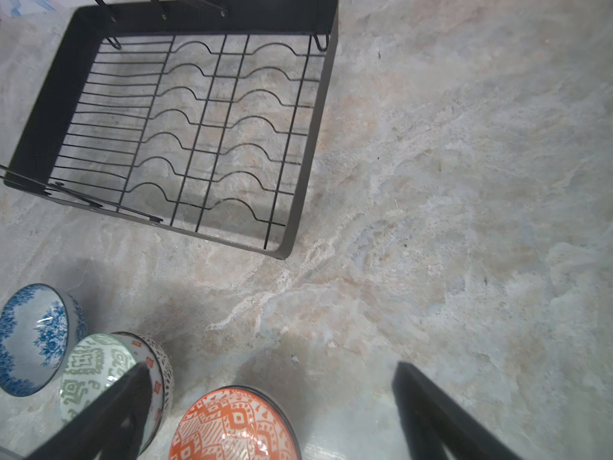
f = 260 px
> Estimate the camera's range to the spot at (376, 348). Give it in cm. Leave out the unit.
27.8
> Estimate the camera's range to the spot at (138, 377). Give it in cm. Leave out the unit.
7.7
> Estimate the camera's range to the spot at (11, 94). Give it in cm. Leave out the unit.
43.2
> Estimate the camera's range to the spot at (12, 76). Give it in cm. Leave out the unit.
44.2
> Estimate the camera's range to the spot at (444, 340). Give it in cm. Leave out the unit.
27.4
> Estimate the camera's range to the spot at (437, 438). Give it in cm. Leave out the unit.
7.9
